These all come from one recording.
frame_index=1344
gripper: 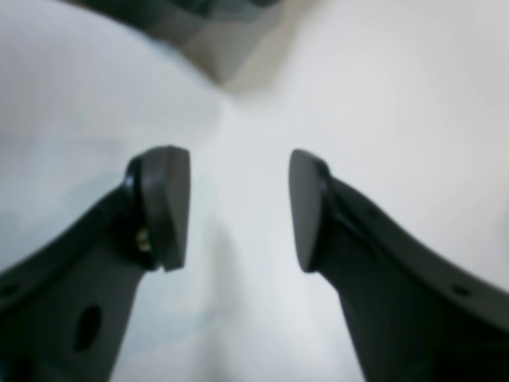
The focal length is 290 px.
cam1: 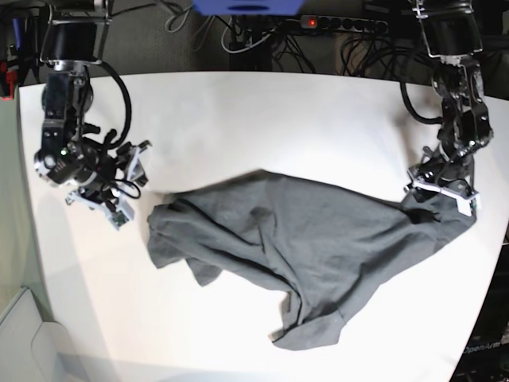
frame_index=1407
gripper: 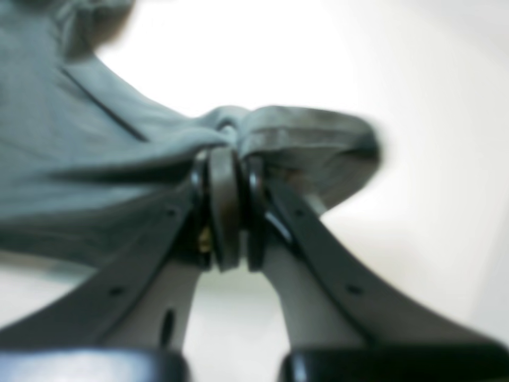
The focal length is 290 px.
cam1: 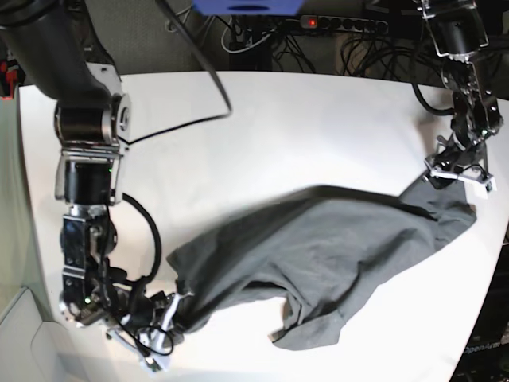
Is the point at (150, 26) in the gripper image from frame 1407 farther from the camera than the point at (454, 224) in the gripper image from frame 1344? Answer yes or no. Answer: Yes.
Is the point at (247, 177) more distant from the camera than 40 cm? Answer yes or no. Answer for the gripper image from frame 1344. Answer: No.
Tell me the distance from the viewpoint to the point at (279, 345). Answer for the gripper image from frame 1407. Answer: 25.5 cm.
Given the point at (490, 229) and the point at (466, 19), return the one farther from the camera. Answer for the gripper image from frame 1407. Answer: The point at (466, 19).
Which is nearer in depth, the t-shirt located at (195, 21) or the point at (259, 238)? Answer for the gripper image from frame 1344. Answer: The t-shirt located at (195, 21).
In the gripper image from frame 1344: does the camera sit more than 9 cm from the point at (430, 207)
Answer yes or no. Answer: Yes.
